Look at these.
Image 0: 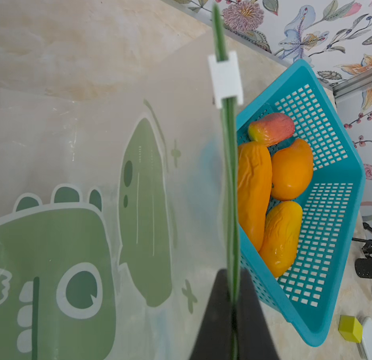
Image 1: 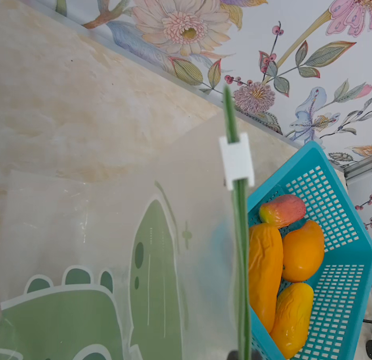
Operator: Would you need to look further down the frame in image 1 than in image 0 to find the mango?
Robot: yes
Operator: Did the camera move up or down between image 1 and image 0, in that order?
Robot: down
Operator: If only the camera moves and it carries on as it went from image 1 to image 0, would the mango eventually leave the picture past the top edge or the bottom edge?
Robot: the top edge
